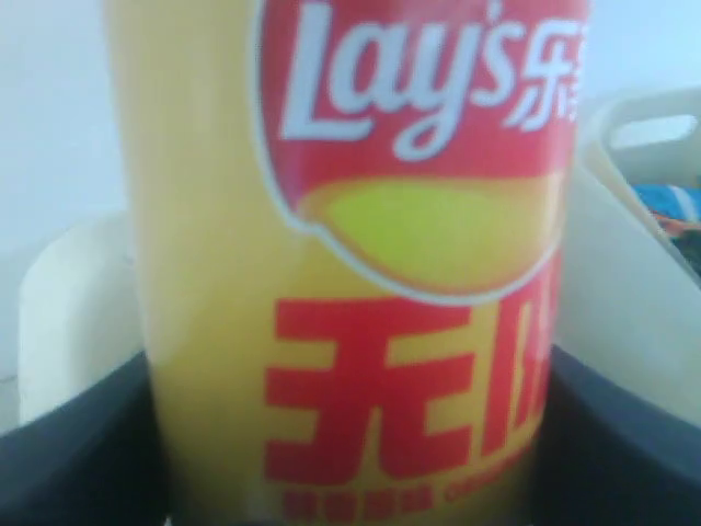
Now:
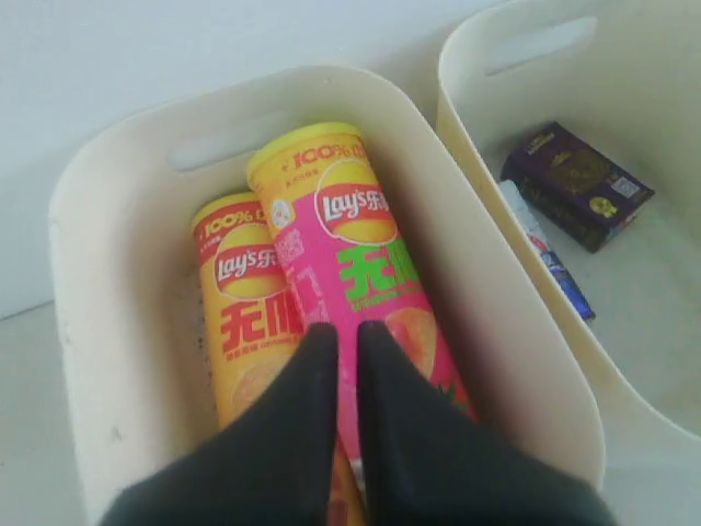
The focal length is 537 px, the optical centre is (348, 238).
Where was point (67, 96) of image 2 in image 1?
[33, 199]
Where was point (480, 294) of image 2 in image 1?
hidden
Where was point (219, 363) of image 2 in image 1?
hidden
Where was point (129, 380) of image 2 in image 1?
hidden
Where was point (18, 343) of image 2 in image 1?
out of view
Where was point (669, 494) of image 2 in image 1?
out of view
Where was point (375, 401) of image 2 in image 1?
on the gripper
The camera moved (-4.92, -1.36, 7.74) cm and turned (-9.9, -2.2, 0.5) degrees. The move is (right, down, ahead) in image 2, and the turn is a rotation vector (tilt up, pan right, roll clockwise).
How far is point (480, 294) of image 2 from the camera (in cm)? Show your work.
Same point in image 1: hidden, so can't triangulate
Depth by eye ~ 25.8 cm
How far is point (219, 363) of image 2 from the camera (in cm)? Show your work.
Same point in image 1: hidden, so can't triangulate
Depth by eye ~ 29.0 cm
